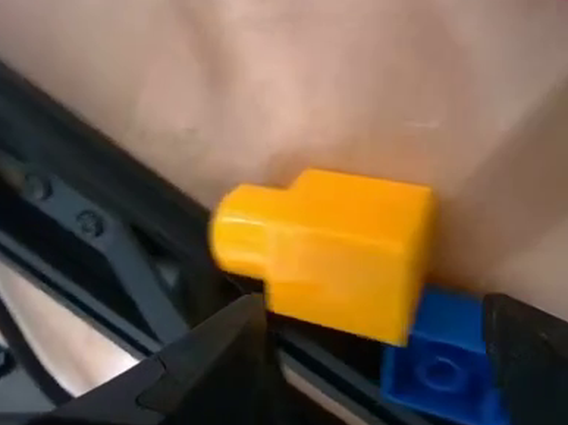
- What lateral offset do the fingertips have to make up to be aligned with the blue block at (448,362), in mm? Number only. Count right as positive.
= +25
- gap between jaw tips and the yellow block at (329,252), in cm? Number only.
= 1.8
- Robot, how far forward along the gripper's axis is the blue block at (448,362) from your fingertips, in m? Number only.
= 0.017
